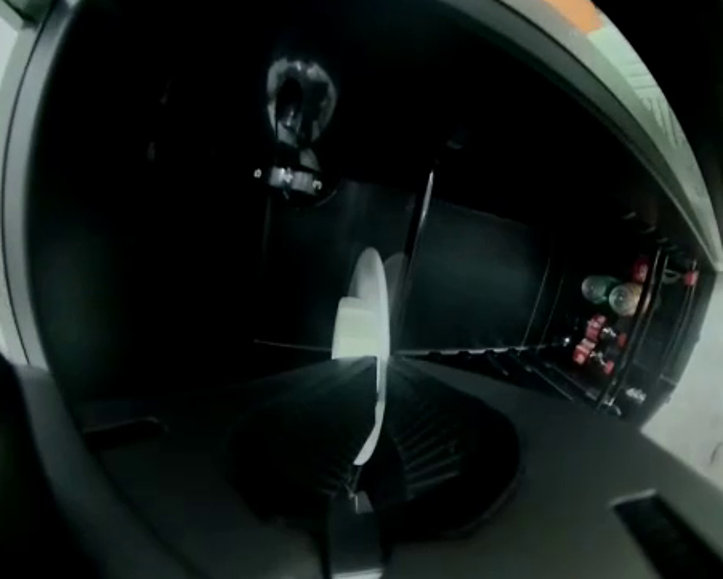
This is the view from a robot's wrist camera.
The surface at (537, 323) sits 47.5 centimeters from the camera.
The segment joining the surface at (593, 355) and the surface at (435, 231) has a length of 48.3 centimeters.
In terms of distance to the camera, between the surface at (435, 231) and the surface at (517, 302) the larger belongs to the surface at (517, 302).
